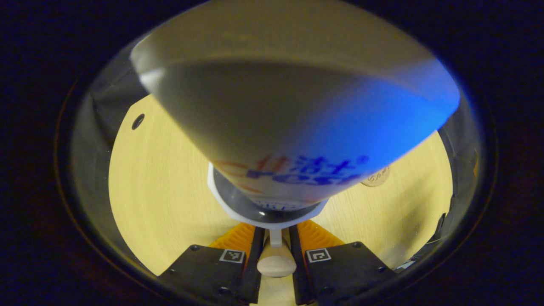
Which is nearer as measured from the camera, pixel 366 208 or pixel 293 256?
pixel 293 256

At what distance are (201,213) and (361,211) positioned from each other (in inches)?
8.38

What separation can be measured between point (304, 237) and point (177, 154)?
0.691 feet

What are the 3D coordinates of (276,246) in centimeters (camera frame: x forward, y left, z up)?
(7.3, -0.3, -6.8)

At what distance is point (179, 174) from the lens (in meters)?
0.164

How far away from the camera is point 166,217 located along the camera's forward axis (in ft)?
0.433

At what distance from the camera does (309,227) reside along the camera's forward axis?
0.096 metres

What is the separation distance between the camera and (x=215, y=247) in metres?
0.065

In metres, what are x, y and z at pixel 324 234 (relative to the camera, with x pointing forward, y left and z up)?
(0.082, -0.039, -0.066)

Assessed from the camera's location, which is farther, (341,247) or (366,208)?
(366,208)

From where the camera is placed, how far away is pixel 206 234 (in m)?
0.128

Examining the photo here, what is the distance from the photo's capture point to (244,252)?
0.060 metres

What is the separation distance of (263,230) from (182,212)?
0.402 feet

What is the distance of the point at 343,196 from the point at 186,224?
213 mm

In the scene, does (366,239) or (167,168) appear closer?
(366,239)

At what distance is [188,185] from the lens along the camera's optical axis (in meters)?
0.158

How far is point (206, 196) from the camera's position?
152 millimetres
